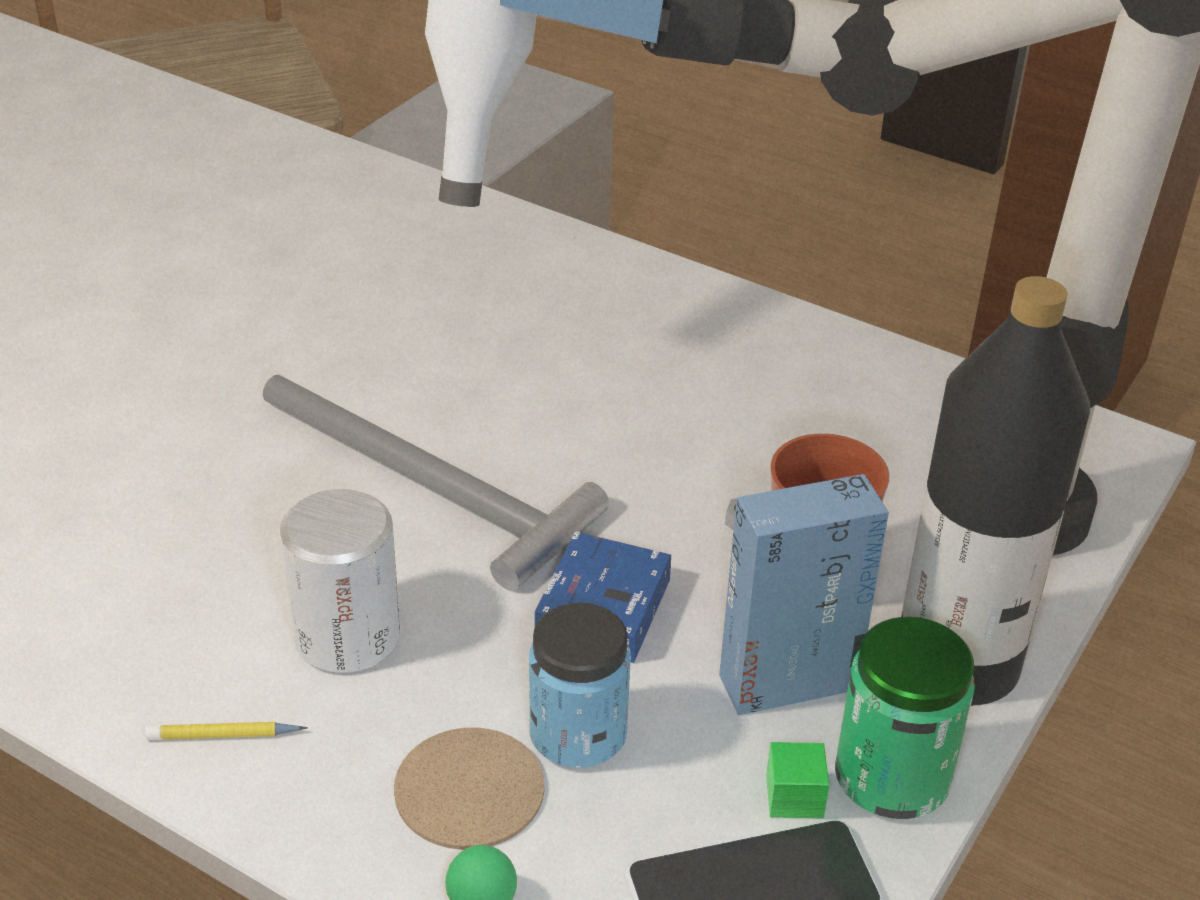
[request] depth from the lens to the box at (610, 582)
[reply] About 47.2 inches
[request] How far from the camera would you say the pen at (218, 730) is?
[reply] About 43.8 inches
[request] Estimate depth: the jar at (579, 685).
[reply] About 41.5 inches
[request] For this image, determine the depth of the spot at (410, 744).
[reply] About 44.0 inches
